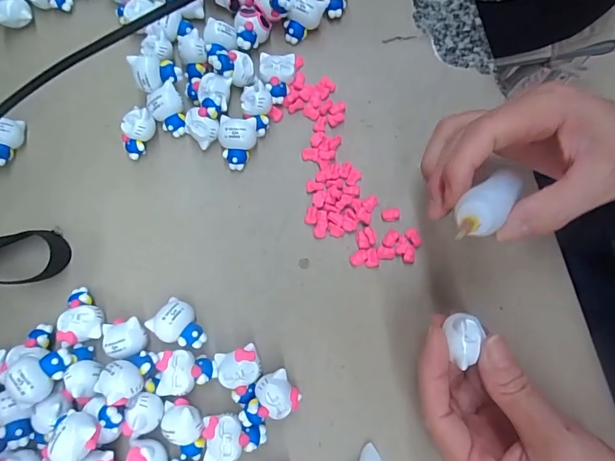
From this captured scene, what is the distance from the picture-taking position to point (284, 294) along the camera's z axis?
27.4 centimetres

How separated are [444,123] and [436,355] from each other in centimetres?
13.3

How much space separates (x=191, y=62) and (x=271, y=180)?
0.10 metres

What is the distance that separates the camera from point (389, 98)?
0.30 metres

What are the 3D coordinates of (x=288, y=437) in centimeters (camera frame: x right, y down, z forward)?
(-1.1, 12.5, 25.3)

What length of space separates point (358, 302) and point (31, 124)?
268 mm

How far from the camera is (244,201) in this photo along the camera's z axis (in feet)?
0.95

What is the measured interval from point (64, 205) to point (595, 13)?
0.59 metres

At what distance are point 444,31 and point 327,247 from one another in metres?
0.19

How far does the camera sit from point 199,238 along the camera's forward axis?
0.931 feet

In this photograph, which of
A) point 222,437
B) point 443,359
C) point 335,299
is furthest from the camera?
point 335,299

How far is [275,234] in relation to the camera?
0.28 metres

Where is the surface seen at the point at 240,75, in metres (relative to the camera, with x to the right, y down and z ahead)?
(-0.047, -0.109, 0.294)

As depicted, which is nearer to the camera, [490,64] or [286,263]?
[286,263]

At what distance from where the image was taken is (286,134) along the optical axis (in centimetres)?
30.2

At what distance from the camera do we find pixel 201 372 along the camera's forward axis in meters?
0.25

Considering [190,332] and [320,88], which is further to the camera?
[320,88]

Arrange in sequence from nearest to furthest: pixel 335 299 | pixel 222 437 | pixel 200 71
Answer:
pixel 222 437 < pixel 335 299 < pixel 200 71

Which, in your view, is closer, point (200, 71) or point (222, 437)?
point (222, 437)

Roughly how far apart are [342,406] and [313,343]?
0.04m

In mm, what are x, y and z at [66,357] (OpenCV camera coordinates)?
(-142, 75, 248)

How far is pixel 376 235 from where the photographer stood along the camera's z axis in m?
0.28

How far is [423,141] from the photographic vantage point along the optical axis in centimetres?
29.5
